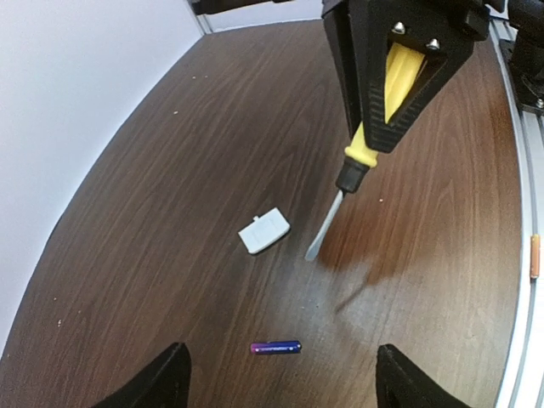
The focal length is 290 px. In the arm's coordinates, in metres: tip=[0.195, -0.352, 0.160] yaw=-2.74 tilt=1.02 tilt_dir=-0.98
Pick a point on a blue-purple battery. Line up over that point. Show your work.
Blue-purple battery: at (274, 348)
Going straight down, the gripper lands at: (335, 366)
Gap right in the image ≈ -0.051 m
Gap up in the image ≈ 0.018 m
Image right, in the arm's axes = (cos(yaw), sin(yaw)) = (cos(-2.74), sin(-2.74)) = (-0.920, -0.391)
Image up, in the arm's axes = (-sin(yaw), cos(yaw)) = (0.391, -0.920)
Move = gap right * image right + gap up * image up = -0.051 * (-0.920, -0.391) + 0.018 * (0.391, -0.920) = (0.054, 0.003) m
New position = tip + move = (0.195, -0.352) + (0.054, 0.003) = (0.249, -0.349) m
Length of the move = sqrt(0.054^2 + 0.003^2) = 0.054 m
Lined up before the move (within 0.02 m)? 0.054 >= 0.02, so no
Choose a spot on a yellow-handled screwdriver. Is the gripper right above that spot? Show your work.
Yellow-handled screwdriver: at (405, 61)
Going straight down, the gripper lands at: (335, 366)
Gap right in the image ≈ 0.073 m
Gap up in the image ≈ 0.126 m
Image right, in the arm's axes = (cos(yaw), sin(yaw)) = (cos(-2.74), sin(-2.74)) = (-0.920, -0.391)
Image up, in the arm's axes = (-sin(yaw), cos(yaw)) = (0.391, -0.920)
Move = gap right * image right + gap up * image up = 0.073 * (-0.920, -0.391) + 0.126 * (0.391, -0.920) = (-0.018, -0.144) m
New position = tip + move = (0.195, -0.352) + (-0.018, -0.144) = (0.177, -0.496) m
Length of the move = sqrt((-0.018)^2 + (-0.144)^2) = 0.145 m
Lined up (within 0.02 m)? 0.145 >= 0.02, so no
